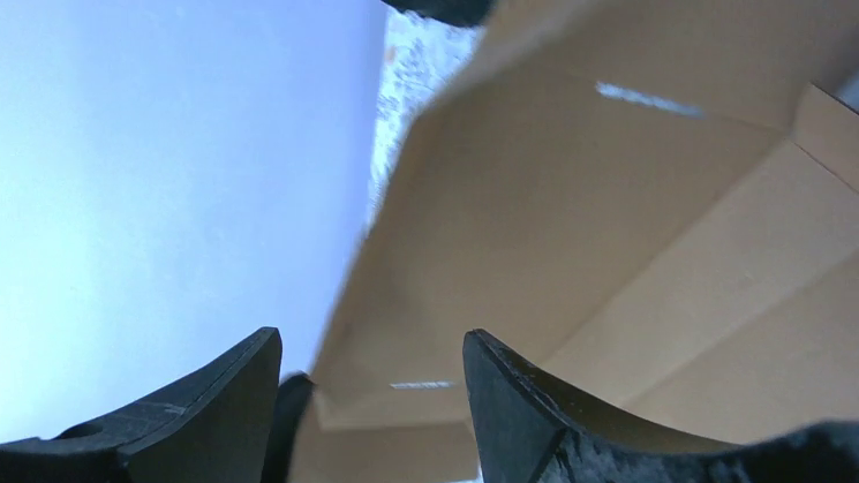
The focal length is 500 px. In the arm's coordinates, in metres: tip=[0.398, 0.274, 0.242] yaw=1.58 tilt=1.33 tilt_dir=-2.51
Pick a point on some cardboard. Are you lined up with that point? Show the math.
Cardboard: at (619, 216)
Spot straight below the gripper: (820, 314)
Error right in the image ≈ -0.058 m
Error up in the image ≈ 0.053 m
Image right, in the arm's axes = (cos(yaw), sin(yaw)) = (cos(1.58), sin(1.58)) = (-0.009, 1.000)
Image up, in the arm's axes = (-sin(yaw), cos(yaw)) = (-1.000, -0.009)
Move = error right × image right + error up × image up = -0.058 × (-0.009, 1.000) + 0.053 × (-1.000, -0.009) = (-0.052, -0.058) m
Goal = tip + move = (0.398, 0.274) + (-0.052, -0.058) = (0.346, 0.216) m
Distance to move = √((-0.052)² + (-0.058)²) = 0.078 m
Lined up (within 0.02 m)? 0.078 ≥ 0.02, so no
